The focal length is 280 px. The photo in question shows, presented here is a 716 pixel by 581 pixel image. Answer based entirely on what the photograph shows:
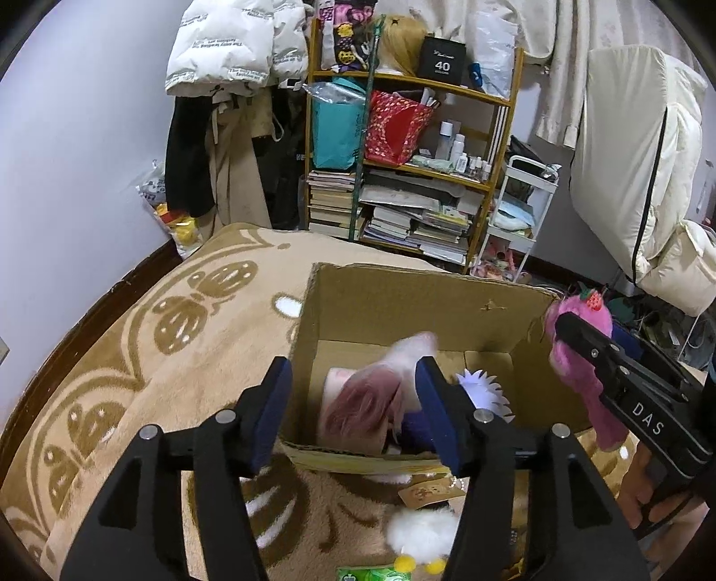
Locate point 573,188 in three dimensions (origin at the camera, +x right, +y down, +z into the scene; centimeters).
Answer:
(83.3, -39.3, 74.5)

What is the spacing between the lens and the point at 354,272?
224 mm

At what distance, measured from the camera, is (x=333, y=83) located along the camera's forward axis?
2.321 ft

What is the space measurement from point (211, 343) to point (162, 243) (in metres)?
1.032

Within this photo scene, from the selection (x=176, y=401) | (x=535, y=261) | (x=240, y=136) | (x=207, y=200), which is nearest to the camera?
(x=176, y=401)

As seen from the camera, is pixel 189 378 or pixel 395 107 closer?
pixel 189 378

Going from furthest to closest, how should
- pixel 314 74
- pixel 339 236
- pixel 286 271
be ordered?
pixel 339 236, pixel 314 74, pixel 286 271

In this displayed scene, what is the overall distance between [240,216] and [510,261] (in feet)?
3.776

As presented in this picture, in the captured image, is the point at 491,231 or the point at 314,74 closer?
the point at 314,74

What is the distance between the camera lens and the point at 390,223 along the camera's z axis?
102.2cm

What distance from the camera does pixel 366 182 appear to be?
986mm

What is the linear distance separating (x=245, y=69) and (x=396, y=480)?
2.764 feet

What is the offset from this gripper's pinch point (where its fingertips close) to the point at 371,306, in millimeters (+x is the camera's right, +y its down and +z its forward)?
(16, -22, 120)

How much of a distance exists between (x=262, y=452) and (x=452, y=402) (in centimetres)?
6.0

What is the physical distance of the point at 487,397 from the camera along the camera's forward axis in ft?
0.678

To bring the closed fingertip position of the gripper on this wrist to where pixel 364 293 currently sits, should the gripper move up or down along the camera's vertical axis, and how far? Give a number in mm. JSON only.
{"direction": "up", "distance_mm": 34}

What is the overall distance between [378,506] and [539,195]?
1293 millimetres

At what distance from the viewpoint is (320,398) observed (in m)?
0.242

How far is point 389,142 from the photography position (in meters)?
0.819

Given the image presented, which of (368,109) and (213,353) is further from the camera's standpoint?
(368,109)

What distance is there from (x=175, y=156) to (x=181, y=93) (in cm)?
27.5

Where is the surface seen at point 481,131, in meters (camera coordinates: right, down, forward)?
(0.515, -0.651, 0.893)

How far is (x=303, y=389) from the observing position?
209mm

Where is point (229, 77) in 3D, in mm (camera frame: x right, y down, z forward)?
(-308, -534, 477)

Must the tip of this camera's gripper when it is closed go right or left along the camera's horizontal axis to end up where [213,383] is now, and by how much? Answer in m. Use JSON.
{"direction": "left", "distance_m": 0.139}

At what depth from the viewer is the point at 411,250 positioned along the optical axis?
3.418 feet

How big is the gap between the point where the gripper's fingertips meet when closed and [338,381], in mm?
79
